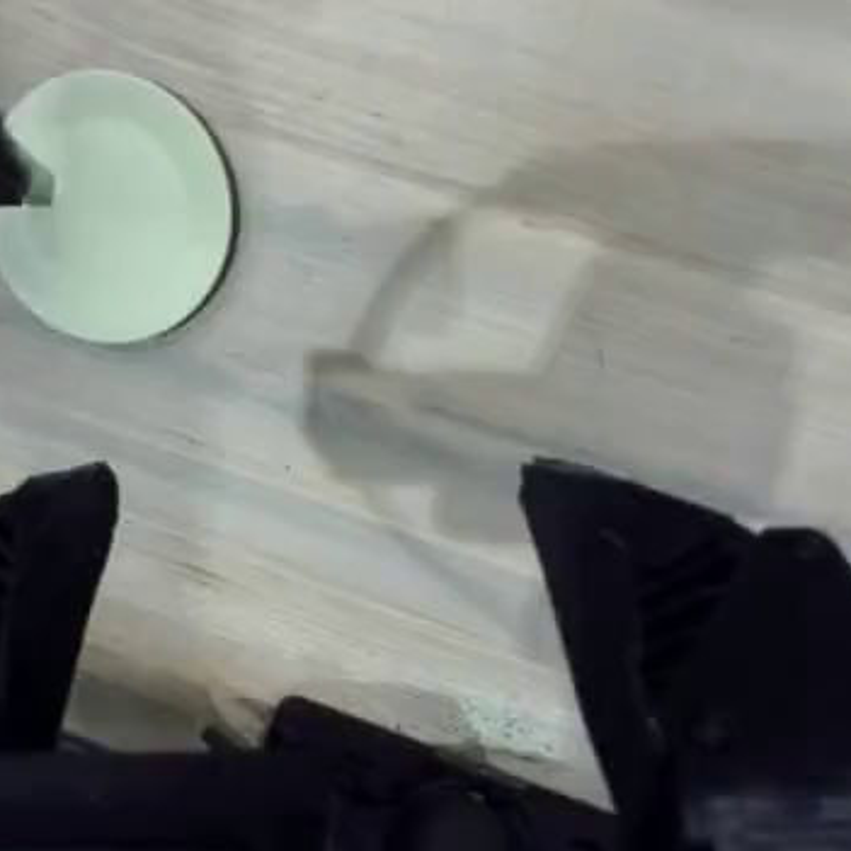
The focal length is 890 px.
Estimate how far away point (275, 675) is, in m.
0.428
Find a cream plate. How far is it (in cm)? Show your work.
Location: (110, 207)
Edge pixels: (81, 338), (145, 81)
Apparent size = √((145 − 81)² + (338 − 81)²) = 265 px
Real size ≈ 11.4 cm
Distance from the camera = focal length × real size / apparent size = 890 × 11.4 / 265 = 38.3 cm
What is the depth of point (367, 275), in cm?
37.4
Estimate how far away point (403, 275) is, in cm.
37.1
